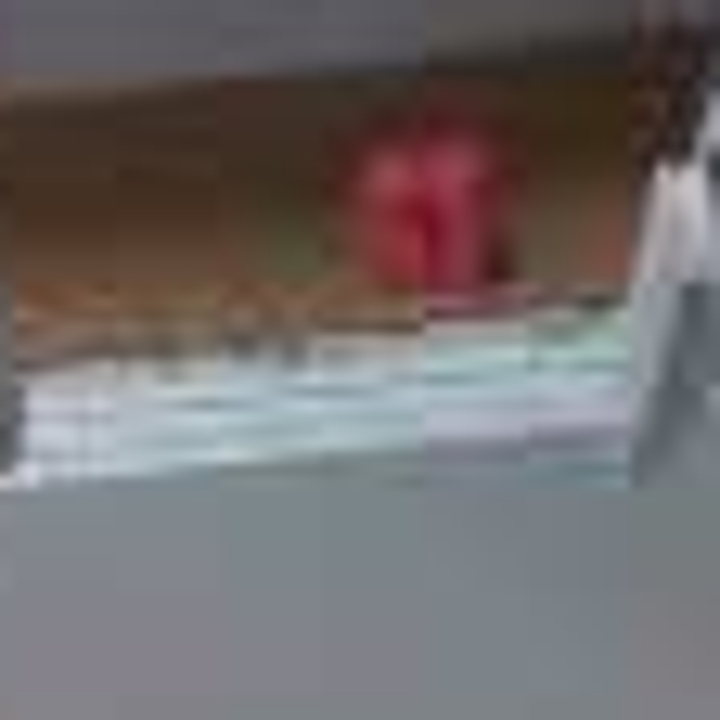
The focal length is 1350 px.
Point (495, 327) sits 41.3 cm from the camera.
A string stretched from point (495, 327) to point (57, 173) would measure 23.7 cm.
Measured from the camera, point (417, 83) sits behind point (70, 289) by 17.9 cm.
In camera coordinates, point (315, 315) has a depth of 41.8 cm.
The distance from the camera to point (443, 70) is 64.9 cm.
